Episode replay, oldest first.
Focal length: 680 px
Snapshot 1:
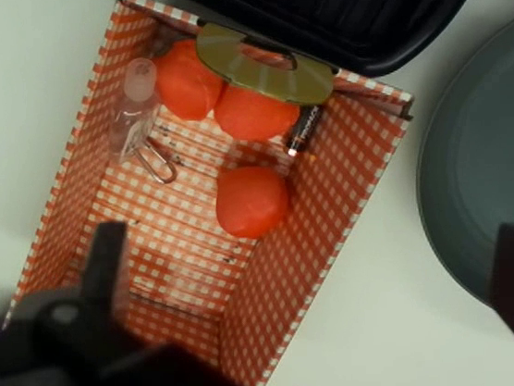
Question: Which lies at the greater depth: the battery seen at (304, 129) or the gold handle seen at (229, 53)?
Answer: the battery

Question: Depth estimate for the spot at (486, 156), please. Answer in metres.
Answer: 0.506 m

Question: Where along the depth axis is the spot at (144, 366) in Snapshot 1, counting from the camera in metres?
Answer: 0.093 m

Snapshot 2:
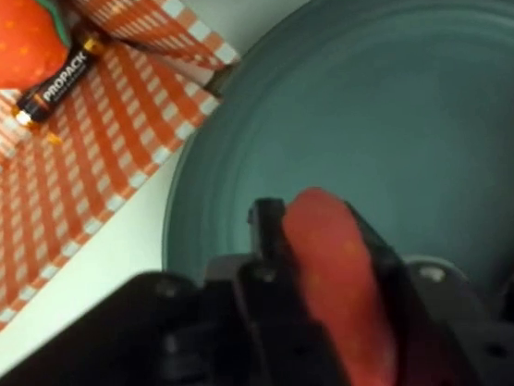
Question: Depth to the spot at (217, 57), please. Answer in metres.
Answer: 0.206 m

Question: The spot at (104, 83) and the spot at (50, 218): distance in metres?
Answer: 0.060 m

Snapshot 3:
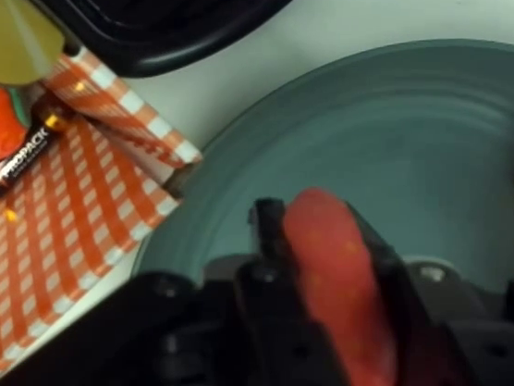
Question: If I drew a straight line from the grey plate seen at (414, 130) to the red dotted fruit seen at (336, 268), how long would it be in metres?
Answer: 0.172 m

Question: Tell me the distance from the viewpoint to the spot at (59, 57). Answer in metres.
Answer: 0.172 m

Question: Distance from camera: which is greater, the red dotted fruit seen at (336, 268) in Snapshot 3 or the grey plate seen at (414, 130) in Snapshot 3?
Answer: the grey plate

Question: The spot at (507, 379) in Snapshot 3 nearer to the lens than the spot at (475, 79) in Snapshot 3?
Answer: yes

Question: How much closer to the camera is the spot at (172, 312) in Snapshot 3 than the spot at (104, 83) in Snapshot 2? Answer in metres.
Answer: 0.146 m

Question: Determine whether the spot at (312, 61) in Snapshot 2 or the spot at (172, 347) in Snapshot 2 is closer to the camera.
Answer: the spot at (172, 347) in Snapshot 2

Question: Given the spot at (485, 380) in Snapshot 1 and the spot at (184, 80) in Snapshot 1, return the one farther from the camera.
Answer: the spot at (485, 380) in Snapshot 1

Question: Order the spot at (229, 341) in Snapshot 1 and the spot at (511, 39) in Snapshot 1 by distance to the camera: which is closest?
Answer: the spot at (511, 39) in Snapshot 1

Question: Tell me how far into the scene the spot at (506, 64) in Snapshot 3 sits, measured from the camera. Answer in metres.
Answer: 0.275 m

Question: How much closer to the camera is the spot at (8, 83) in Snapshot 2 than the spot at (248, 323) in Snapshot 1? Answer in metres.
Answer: 0.262 m

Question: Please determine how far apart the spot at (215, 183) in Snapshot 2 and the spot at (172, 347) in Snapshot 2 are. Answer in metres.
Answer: 0.192 m

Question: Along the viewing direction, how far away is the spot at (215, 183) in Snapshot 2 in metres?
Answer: 0.303 m

